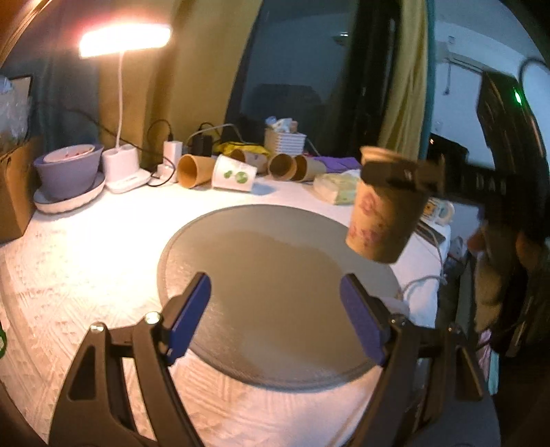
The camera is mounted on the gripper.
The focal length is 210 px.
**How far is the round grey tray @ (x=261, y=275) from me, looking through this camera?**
That's 9.0 inches.

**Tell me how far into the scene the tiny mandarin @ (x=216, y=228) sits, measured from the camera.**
There isn't a tiny mandarin in this view.

